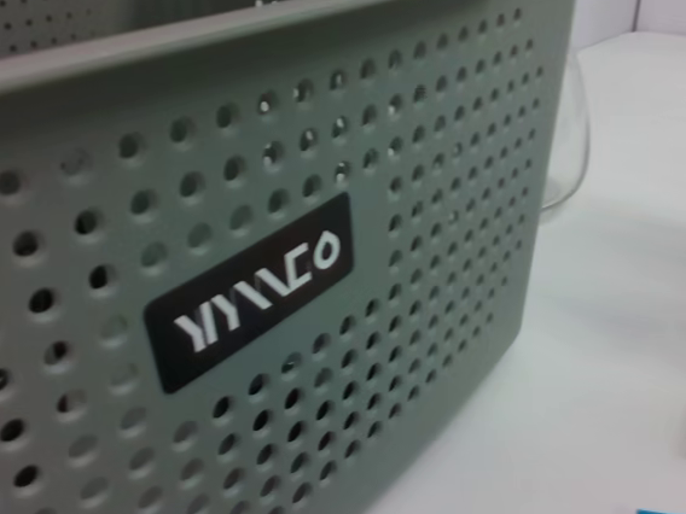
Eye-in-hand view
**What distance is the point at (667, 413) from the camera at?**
~27.4 centimetres

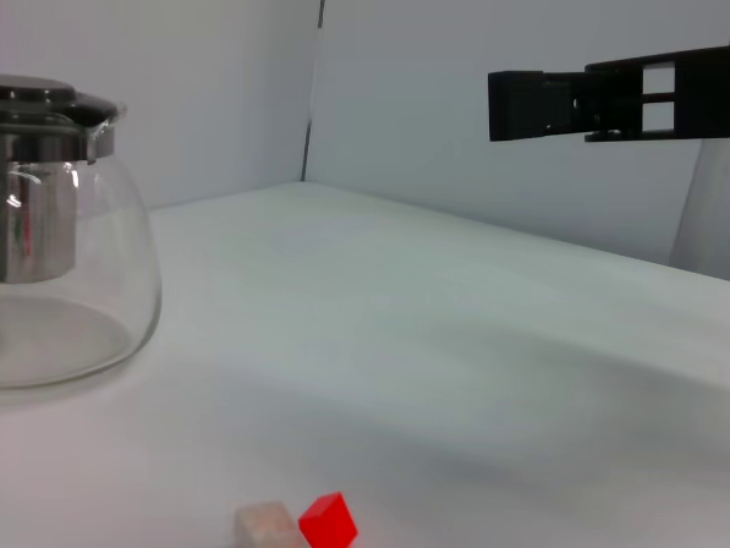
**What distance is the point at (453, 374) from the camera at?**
~39.8 centimetres

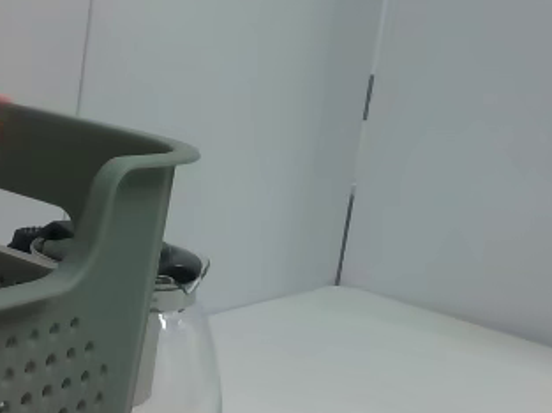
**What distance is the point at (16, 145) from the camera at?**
~45.0 centimetres

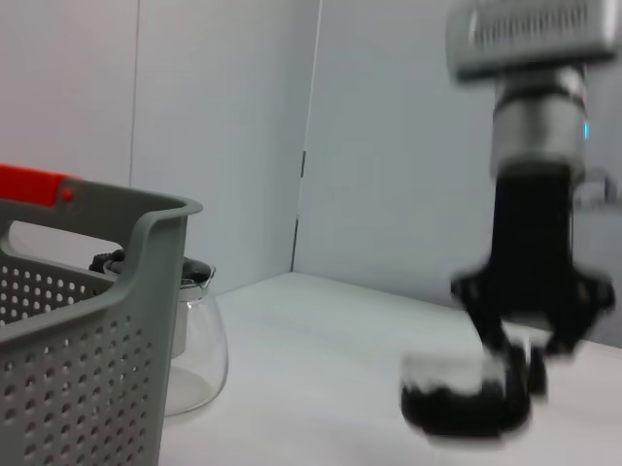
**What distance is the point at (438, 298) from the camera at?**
~94.6 centimetres

